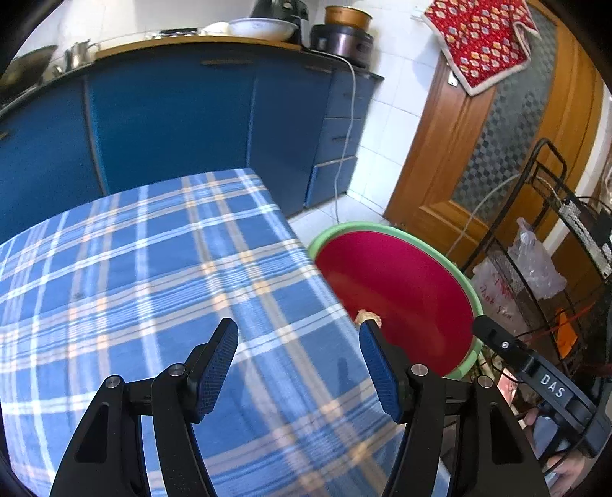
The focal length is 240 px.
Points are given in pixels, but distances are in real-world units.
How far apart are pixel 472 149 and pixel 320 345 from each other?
1127mm

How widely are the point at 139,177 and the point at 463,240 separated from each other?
1.339m

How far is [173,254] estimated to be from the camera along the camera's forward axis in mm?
210

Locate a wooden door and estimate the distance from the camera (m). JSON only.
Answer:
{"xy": [478, 161], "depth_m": 0.782}

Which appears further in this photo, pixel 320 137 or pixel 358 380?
pixel 320 137

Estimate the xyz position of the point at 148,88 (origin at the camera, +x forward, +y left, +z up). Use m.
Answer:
(0.337, 0.342, 0.387)

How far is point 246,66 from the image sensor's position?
47.6 centimetres

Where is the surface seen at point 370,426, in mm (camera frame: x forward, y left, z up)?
(130, -48, -115)

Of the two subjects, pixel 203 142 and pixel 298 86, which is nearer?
pixel 203 142

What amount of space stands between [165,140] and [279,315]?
551mm

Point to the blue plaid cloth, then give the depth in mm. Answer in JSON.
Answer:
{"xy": [153, 268], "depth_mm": 195}

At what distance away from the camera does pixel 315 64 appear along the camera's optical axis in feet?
2.027

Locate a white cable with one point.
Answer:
(345, 145)

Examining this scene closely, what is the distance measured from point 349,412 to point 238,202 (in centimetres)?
25.5

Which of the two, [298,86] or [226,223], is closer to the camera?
[226,223]

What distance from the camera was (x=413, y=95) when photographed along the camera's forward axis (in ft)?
2.800

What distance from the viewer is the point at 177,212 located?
0.836 feet

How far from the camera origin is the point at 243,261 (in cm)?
21.8

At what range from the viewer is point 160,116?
1.347 feet

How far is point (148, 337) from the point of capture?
150 millimetres
